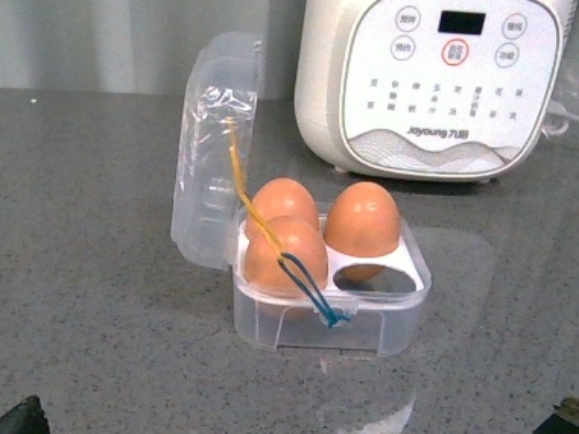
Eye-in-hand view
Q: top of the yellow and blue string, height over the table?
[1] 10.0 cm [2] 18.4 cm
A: 1
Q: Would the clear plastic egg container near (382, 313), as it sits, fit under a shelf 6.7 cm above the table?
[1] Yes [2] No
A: 2
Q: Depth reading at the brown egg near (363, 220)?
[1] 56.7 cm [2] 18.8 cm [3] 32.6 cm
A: 3
